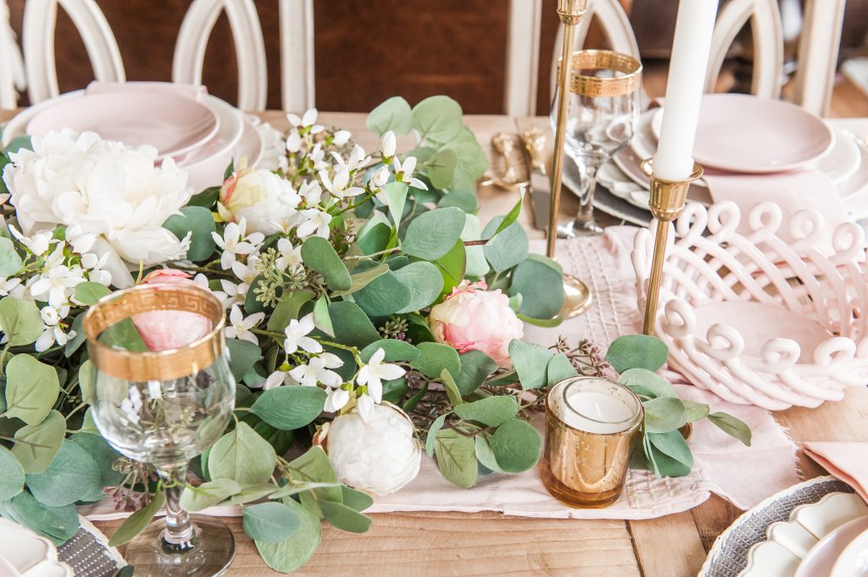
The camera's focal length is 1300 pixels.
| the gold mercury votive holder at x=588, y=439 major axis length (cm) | 8.7 |
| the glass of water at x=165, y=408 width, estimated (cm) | 8.3 |
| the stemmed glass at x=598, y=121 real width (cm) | 7.2 |
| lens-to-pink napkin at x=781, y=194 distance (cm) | 114.7 |
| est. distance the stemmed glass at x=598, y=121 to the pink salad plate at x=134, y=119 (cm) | 46.2 |
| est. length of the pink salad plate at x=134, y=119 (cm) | 18.0 |
